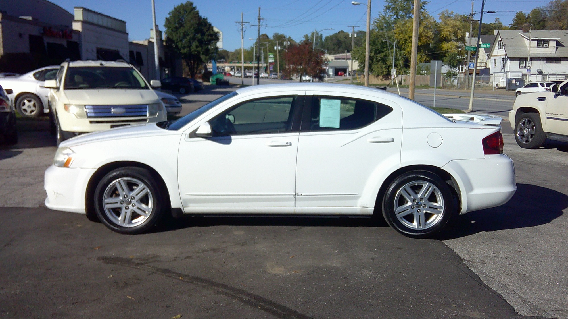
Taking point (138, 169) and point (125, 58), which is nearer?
point (138, 169)

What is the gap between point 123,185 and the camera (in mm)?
5258

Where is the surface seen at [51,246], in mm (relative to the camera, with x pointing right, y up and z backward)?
(-2398, -899, -5055)

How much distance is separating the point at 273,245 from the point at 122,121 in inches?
217

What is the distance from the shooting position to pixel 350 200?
530cm

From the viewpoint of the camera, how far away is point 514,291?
13.6 feet

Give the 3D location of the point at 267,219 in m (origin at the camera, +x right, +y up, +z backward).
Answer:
(-0.20, -0.74, -6.02)

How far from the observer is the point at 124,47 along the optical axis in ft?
131

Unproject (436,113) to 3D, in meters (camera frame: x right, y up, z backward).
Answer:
(1.71, 0.51, -5.47)

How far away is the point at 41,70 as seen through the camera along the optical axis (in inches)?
615

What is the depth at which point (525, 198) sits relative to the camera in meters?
7.32

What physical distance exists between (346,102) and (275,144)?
94 cm

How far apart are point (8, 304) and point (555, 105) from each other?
1137 centimetres

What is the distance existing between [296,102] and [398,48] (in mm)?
68656

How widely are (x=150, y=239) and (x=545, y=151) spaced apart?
34.1ft

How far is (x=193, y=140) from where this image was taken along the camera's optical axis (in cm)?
522

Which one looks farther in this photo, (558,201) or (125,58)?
(125,58)

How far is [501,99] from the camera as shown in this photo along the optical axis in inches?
1563

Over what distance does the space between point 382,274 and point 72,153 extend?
3.47 metres

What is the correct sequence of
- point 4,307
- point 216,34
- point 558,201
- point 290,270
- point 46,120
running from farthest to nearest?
1. point 216,34
2. point 46,120
3. point 558,201
4. point 290,270
5. point 4,307

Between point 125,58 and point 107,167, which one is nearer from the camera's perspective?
point 107,167

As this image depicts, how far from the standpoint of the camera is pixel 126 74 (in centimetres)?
1095

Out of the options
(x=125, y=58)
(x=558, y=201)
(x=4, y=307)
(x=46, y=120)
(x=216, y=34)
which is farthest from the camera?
(x=216, y=34)
